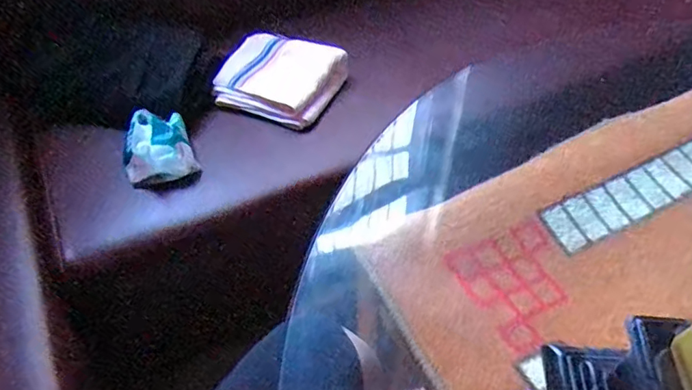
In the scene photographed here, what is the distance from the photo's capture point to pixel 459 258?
43.2cm

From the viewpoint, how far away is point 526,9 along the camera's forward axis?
0.943m

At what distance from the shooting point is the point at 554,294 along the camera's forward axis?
417 millimetres

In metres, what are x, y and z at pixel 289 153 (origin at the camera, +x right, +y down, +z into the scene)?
(-0.090, -0.066, 0.821)

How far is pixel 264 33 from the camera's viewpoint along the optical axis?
90.3 cm

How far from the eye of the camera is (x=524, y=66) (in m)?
0.991

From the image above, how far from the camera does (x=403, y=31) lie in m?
0.974

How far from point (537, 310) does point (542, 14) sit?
0.722m

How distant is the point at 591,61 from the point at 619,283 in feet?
2.273

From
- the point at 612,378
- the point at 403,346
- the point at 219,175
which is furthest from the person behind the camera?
the point at 219,175

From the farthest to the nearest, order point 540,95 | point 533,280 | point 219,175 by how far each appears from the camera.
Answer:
1. point 540,95
2. point 219,175
3. point 533,280

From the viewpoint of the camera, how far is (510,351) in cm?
38.0

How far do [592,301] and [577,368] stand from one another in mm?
82

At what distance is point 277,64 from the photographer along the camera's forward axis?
0.887 meters

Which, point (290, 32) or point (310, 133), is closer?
point (310, 133)

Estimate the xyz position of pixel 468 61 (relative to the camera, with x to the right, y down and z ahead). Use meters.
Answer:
(0.232, -0.252, 0.977)

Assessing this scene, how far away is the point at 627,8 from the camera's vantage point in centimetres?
94.3

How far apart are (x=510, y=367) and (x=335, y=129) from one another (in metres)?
0.559

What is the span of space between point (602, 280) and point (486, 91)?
0.641 meters

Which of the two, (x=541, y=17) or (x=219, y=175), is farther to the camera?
(x=541, y=17)

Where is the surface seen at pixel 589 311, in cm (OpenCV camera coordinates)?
(19.2, 9.2, 40.6)

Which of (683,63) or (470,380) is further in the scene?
(683,63)

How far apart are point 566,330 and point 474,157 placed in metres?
0.688
